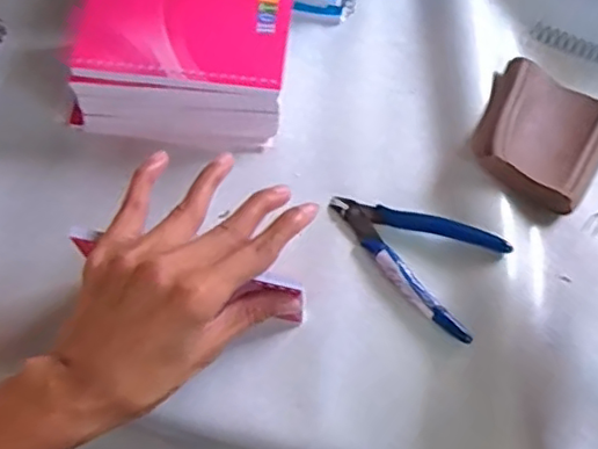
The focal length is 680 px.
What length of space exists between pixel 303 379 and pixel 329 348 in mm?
26

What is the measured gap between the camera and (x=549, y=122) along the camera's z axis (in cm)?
46.3

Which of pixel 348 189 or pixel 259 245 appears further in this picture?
pixel 348 189

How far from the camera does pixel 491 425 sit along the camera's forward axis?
0.41 m

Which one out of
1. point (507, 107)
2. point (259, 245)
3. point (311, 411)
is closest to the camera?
point (259, 245)

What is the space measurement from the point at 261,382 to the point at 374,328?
79 millimetres

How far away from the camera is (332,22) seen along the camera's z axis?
1.687ft

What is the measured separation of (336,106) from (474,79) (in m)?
0.10

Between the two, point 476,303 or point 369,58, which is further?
point 369,58

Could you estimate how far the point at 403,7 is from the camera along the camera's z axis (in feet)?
1.71

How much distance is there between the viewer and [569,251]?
453mm

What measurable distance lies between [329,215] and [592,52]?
241 mm

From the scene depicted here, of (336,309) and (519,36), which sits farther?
(519,36)

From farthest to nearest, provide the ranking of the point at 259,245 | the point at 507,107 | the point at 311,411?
the point at 507,107, the point at 311,411, the point at 259,245

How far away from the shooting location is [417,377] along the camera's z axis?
0.42 m

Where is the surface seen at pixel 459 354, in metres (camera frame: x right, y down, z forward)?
(0.101, 0.081, 0.422)

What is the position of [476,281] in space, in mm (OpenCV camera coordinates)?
(116, 37, 437)

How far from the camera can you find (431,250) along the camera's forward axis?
446mm

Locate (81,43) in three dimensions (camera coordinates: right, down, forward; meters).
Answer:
(-0.136, -0.113, 0.435)

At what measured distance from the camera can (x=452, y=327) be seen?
427mm

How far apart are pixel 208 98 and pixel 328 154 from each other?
0.323 ft

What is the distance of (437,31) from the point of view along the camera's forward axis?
51.1 centimetres

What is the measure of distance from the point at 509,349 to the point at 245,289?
174mm
